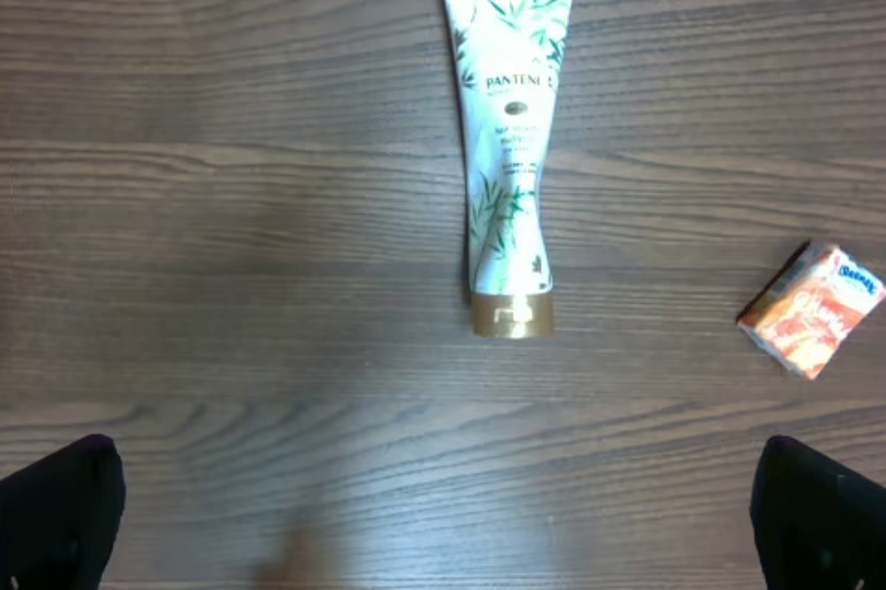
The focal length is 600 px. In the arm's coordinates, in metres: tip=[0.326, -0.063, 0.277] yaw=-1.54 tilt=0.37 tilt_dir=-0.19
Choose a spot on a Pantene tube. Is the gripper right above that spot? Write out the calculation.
Pantene tube: pixel (508, 153)
Spot straight below the gripper: (384, 269)
Offset right in the image ≈ 0.069 m
Offset up in the image ≈ 0.070 m
Image right, in the arm's axes = (cos(yaw), sin(yaw)) = (cos(-1.54), sin(-1.54)) = (0.031, -1.000)
Image up, in the arm's axes = (-sin(yaw), cos(yaw)) = (1.000, 0.031)
Move = offset right · image right + offset up · image up = 0.069 · (0.031, -1.000) + 0.070 · (1.000, 0.031) = (0.072, -0.067) m
Goal = tip + move = (0.326, -0.063) + (0.072, -0.067) = (0.398, -0.130) m
Distance to move = √(0.072² + (-0.067)²) = 0.098 m
Lined up (within 0.02 m)? 0.098 ≥ 0.02, so no
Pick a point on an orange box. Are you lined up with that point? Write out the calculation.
Orange box: pixel (814, 310)
Spot straight below the gripper: (384, 269)
Offset right in the image ≈ 0.259 m
Offset up in the image ≈ -0.020 m
Image right, in the arm's axes = (cos(yaw), sin(yaw)) = (cos(-1.54), sin(-1.54)) = (0.031, -1.000)
Image up, in the arm's axes = (-sin(yaw), cos(yaw)) = (1.000, 0.031)
Move = offset right · image right + offset up · image up = 0.259 · (0.031, -1.000) + (-0.020) · (1.000, 0.031) = (-0.012, -0.260) m
Goal = tip + move = (0.326, -0.063) + (-0.012, -0.260) = (0.314, -0.323) m
Distance to move = √((-0.012)² + (-0.260)²) = 0.260 m
Lined up (within 0.02 m)? 0.260 ≥ 0.02, so no
